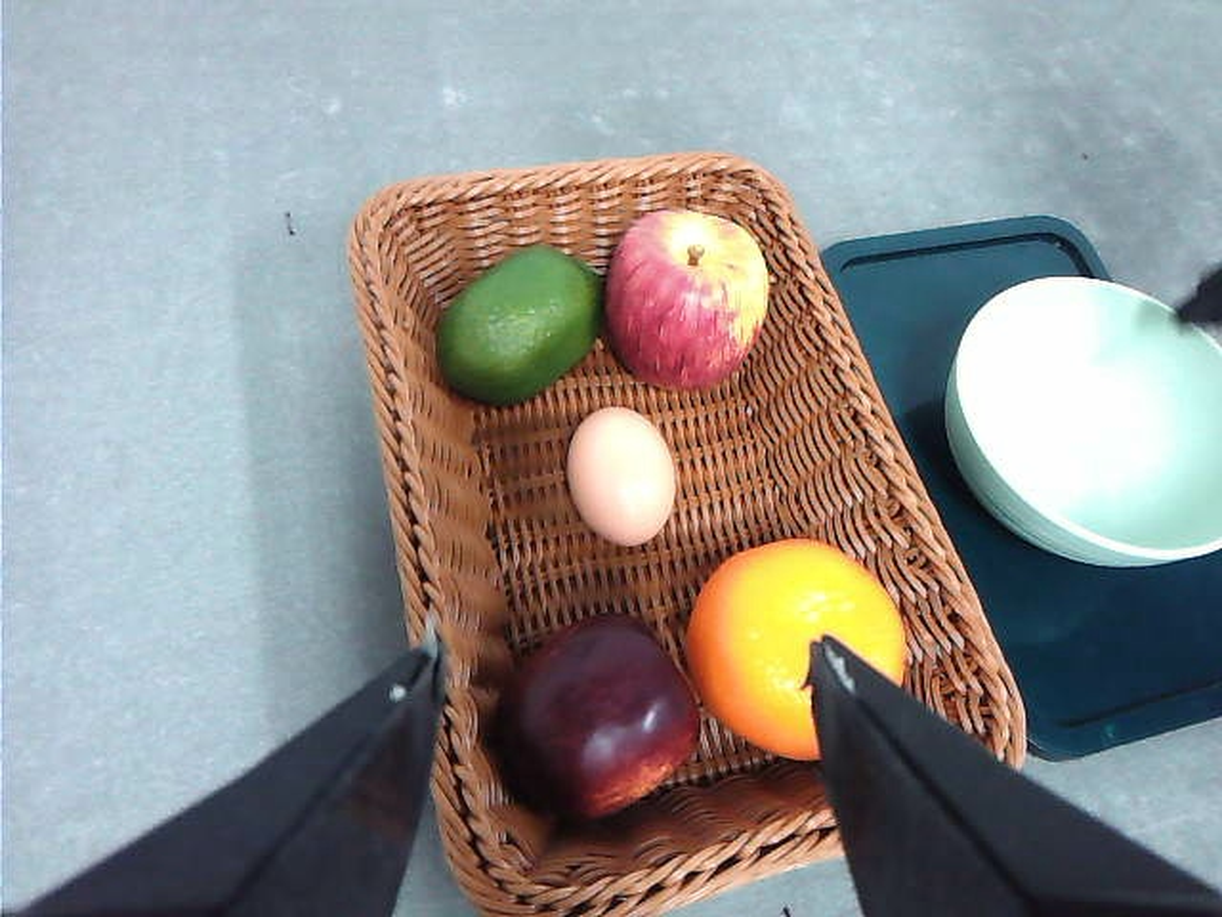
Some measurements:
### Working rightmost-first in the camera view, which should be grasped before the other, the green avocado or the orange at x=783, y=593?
the orange

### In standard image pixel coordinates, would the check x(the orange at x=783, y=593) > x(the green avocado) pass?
yes

